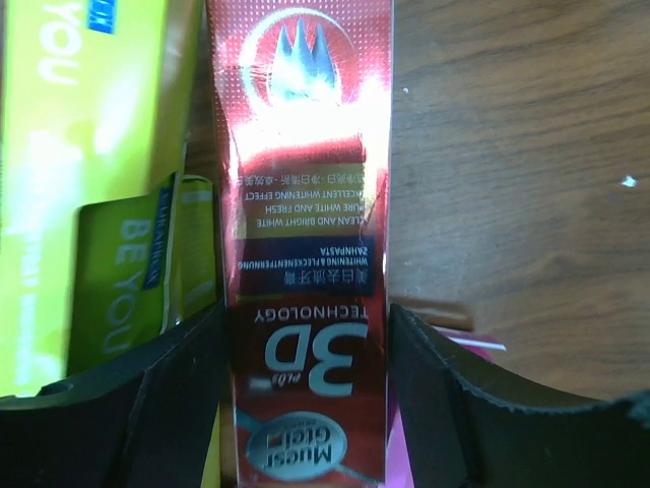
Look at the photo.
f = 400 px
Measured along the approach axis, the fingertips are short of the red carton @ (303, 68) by 3.8 centimeters.
